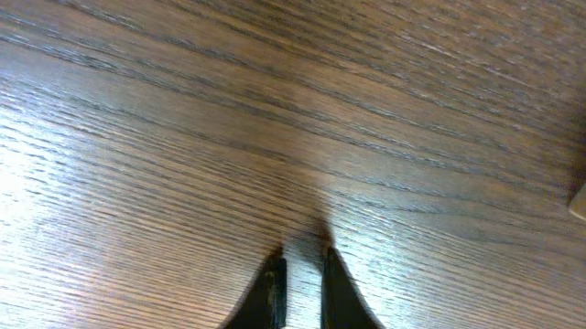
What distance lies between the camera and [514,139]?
84 mm

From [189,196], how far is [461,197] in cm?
8.1

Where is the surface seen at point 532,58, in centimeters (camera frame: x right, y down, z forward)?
(6.1, -2.7, 7.5)

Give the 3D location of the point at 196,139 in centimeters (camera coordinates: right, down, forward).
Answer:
(-2.6, -0.7, 7.9)

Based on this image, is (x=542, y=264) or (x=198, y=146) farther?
(x=542, y=264)

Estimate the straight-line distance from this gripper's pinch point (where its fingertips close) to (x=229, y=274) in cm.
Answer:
2.0

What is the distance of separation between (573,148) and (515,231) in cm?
3.0

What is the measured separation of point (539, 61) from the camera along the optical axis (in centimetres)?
7.6

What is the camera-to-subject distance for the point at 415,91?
7.7 cm

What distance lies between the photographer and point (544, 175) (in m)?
0.09

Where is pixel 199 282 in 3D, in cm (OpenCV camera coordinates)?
(-3.1, 3.9, 9.8)

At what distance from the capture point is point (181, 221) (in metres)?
0.09

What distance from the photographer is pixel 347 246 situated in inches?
3.74

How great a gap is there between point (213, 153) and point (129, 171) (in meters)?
0.02

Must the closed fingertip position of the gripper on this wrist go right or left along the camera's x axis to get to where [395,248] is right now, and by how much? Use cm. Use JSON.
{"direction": "right", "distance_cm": 3.4}

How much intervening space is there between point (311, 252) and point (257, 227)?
0.02 meters

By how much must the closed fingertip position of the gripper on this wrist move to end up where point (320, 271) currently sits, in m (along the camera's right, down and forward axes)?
(0.010, 0.002, 0.004)

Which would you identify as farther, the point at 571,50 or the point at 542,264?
the point at 542,264

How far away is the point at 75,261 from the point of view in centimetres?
9.2

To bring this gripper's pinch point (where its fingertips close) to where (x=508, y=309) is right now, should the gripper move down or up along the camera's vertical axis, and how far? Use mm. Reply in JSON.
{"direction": "down", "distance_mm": 21}

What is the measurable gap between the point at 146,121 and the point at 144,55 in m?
0.02

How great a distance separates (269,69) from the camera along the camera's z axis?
0.07 metres

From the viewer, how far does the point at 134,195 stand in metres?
0.08

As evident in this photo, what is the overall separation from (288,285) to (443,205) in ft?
0.18
